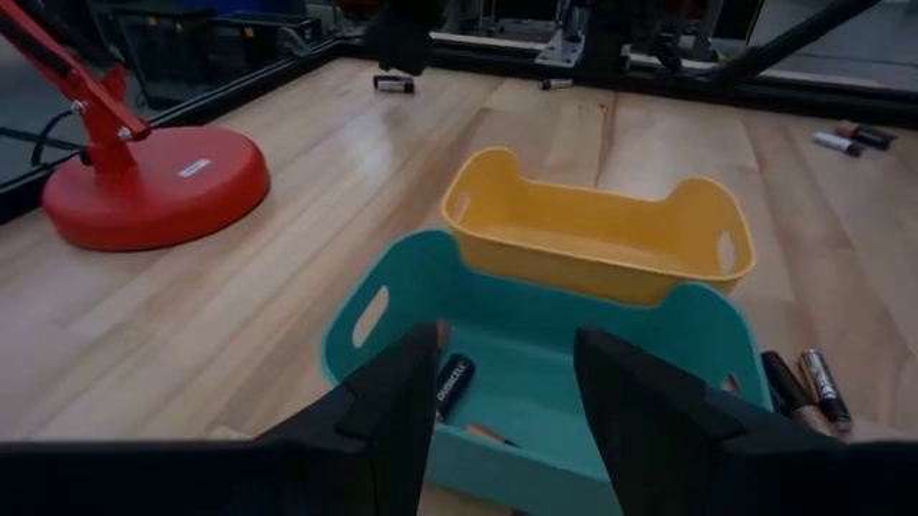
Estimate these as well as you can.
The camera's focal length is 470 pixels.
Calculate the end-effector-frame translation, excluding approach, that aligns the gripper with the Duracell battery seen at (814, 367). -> 16.6 cm right, then 7.3 cm down
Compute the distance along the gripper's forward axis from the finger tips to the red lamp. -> 22.0 cm
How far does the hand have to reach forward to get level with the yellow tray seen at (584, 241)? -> 20.4 cm
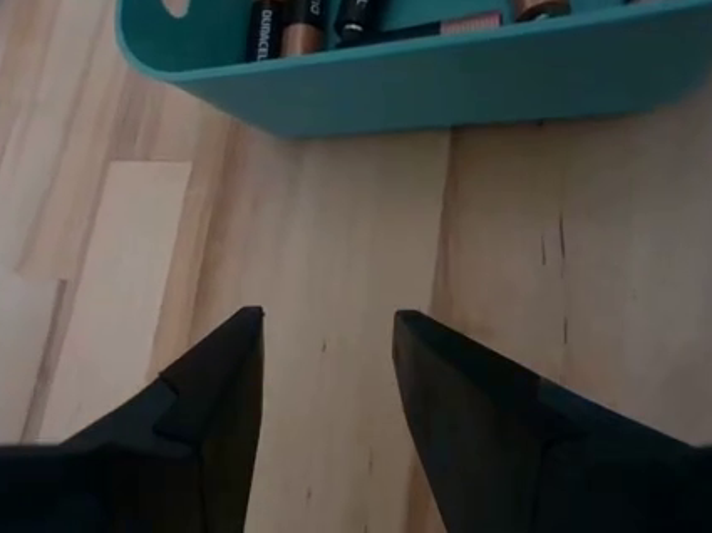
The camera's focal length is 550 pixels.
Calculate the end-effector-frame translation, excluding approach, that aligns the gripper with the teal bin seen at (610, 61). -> 5.8 cm right, then 5.2 cm up
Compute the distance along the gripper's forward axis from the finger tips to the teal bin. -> 1.9 cm
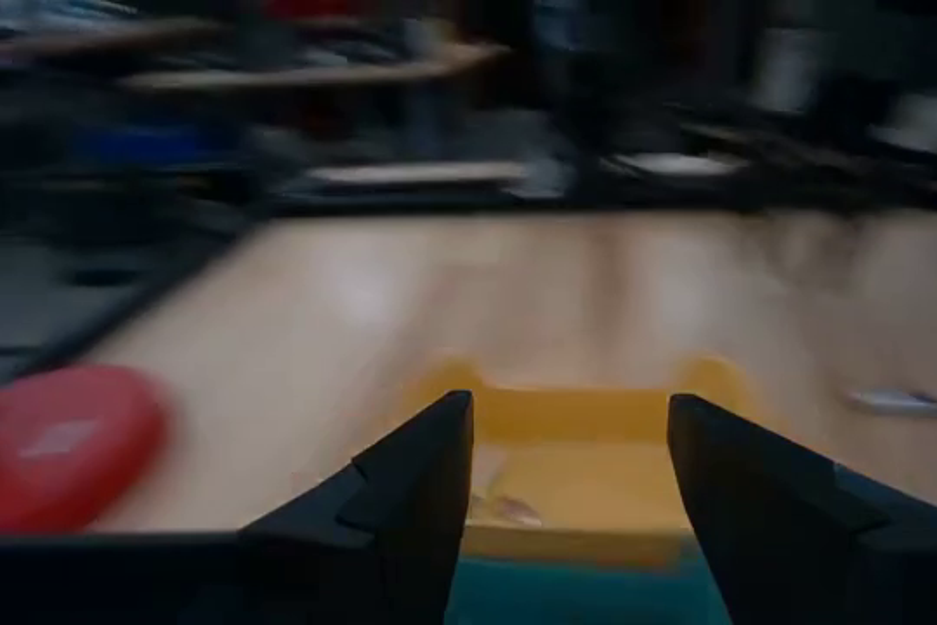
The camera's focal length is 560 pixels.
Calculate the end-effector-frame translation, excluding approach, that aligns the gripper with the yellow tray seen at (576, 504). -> 1.8 cm right, then 11.8 cm down
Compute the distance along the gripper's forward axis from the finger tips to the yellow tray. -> 12.4 cm
